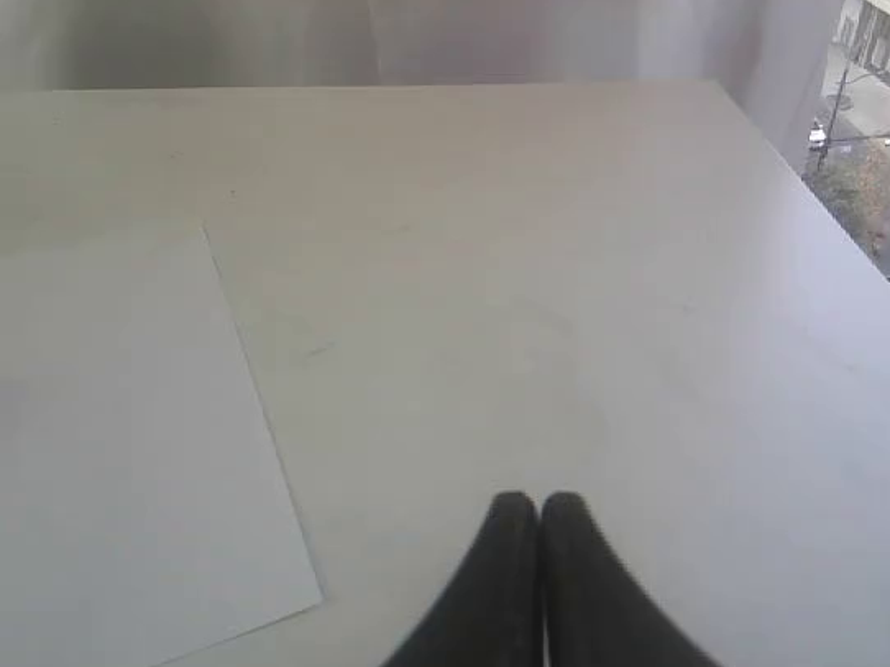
- Give the distance from the end effector fingertips to the paper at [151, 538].
- 242 mm.
